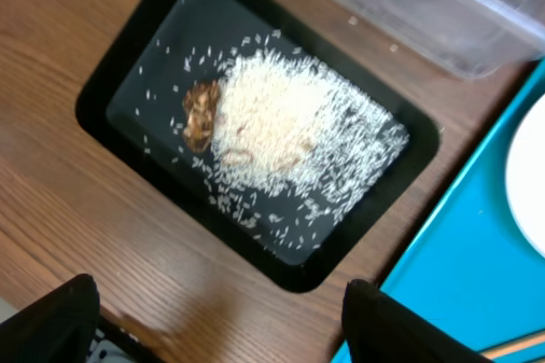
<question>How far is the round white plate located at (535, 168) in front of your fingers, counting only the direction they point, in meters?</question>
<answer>0.191m</answer>
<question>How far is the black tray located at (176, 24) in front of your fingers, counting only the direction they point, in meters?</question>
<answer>0.283m</answer>
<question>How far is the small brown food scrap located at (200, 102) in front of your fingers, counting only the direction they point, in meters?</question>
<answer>0.229m</answer>
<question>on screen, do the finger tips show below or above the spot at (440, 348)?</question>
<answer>above</answer>
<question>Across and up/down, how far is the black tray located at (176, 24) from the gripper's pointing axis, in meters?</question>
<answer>left: 0.043m, up: 0.051m</answer>
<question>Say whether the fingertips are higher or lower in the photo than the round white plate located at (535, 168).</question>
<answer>lower</answer>
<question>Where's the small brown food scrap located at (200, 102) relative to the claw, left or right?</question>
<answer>left</answer>
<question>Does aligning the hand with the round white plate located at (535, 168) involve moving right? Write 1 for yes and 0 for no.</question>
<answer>1</answer>
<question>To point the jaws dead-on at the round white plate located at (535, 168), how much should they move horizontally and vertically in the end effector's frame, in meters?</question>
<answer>right: 0.263m, down: 0.054m</answer>
